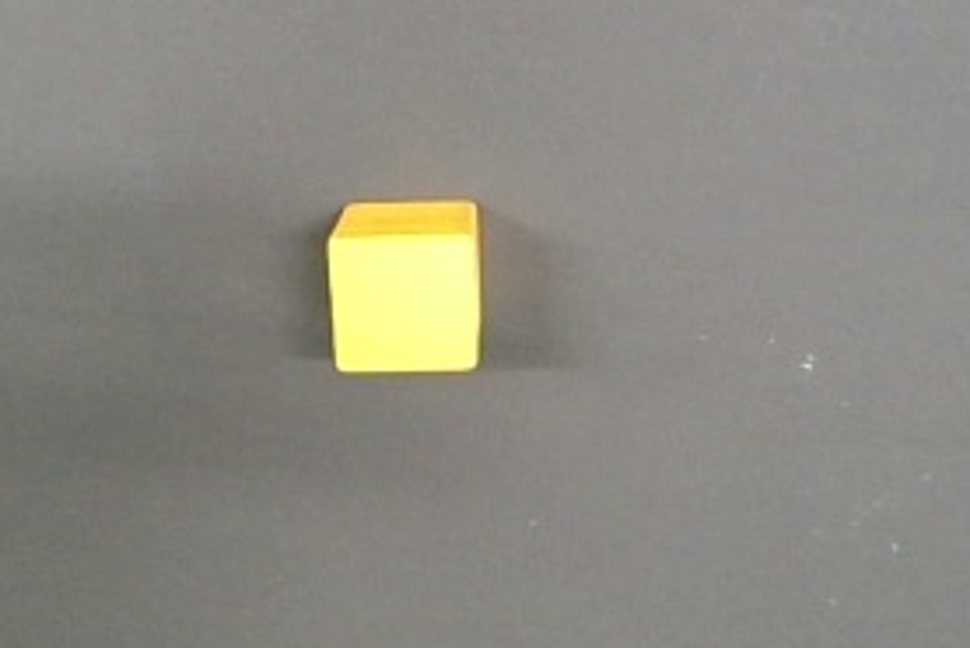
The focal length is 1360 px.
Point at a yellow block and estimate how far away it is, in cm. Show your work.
Location: (407, 257)
Endpoints: (330, 287), (477, 287)
Span in the image = 477 - 330 = 147 px
Real span ~ 5.2 cm
Depth = focal length * real span / span in the image = 1360 * 5.2 / 147 = 48.1 cm
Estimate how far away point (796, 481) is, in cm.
54.3
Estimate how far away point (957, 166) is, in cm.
50.6
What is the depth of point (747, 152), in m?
0.51
